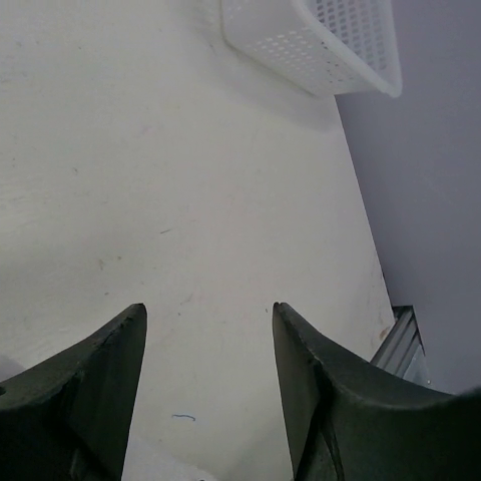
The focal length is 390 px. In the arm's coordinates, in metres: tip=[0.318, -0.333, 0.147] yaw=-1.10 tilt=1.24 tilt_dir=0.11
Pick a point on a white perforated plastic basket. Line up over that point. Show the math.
White perforated plastic basket: at (333, 47)
Spot straight below the gripper: (57, 320)
Gap right in the image ≈ 0.184 m
Gap up in the image ≈ 0.251 m
Image right, in the arm's axes = (cos(yaw), sin(yaw)) = (cos(-1.10), sin(-1.10)) = (0.454, -0.891)
Image up, in the arm's axes = (-sin(yaw), cos(yaw)) = (0.891, 0.454)
Move = gap right · image right + gap up · image up = 0.184 · (0.454, -0.891) + 0.251 · (0.891, 0.454) = (0.307, -0.050) m
Target = tip + move = (0.318, -0.333) + (0.307, -0.050) = (0.625, -0.383) m
Distance to move = √(0.307² + (-0.050)²) = 0.311 m
Lined up to begin with (within 0.02 m)? 0.311 ≥ 0.02, so no
